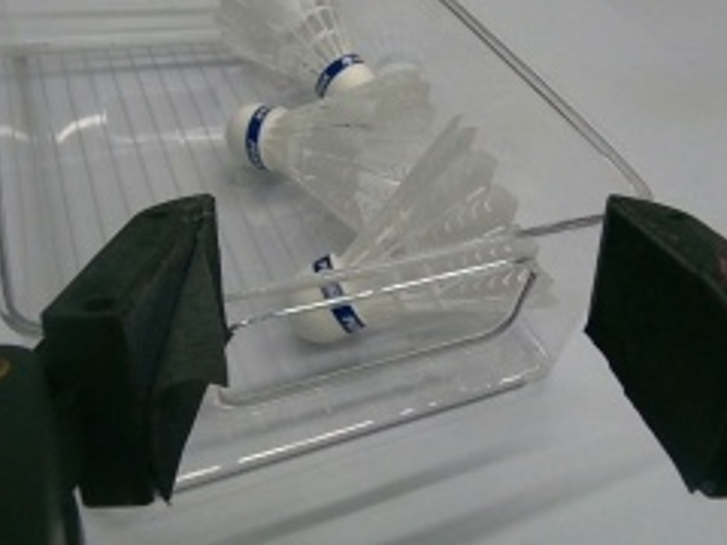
Okay, how far behind pixel 622,274 does pixel 492,22 sit?
around 12.9 inches
How far from the camera would you say pixel 53,13 is?
around 14.0 inches
Tell me how far into the scene pixel 265,80 sits, measured from the camera.
around 13.3 inches
How far is pixel 53,13 to pixel 725,110?
around 15.2 inches
